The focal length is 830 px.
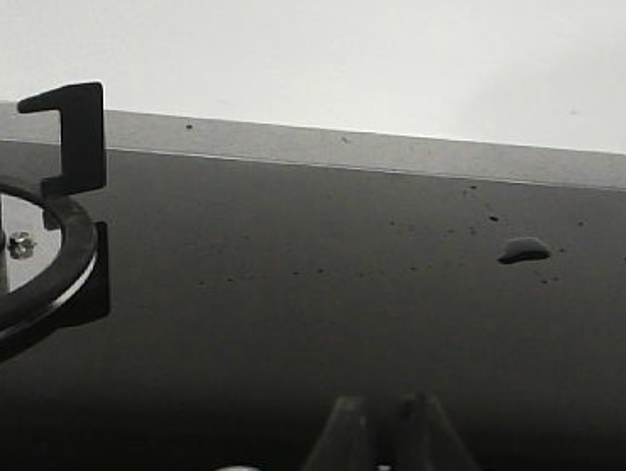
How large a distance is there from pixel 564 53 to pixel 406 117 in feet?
0.370

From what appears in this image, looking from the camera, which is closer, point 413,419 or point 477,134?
point 413,419

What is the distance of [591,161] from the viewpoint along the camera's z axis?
1.783 feet

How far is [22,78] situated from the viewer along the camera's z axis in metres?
0.571

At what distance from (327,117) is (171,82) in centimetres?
10.5

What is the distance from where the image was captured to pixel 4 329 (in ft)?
0.995

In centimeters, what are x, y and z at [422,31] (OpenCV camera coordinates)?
(7.1, -13.4, 54.1)

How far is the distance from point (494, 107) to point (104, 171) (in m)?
0.277

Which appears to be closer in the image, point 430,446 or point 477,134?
point 430,446

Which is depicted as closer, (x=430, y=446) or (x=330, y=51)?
(x=430, y=446)

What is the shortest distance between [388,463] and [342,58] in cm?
46.9

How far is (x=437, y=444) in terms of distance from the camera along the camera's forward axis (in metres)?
0.097

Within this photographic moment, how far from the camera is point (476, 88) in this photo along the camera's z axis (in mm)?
554

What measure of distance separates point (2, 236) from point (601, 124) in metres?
0.392

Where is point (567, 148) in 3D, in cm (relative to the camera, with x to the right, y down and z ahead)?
(17.7, -6.1, 56.7)

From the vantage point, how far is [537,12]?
53.1 centimetres

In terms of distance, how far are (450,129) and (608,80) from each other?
11.0 cm

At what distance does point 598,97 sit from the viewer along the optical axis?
551 millimetres

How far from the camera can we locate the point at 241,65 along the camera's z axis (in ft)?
1.826

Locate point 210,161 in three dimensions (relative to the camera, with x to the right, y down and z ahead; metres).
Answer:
(-0.059, -0.043, 0.490)

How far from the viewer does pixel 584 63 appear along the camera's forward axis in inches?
21.36
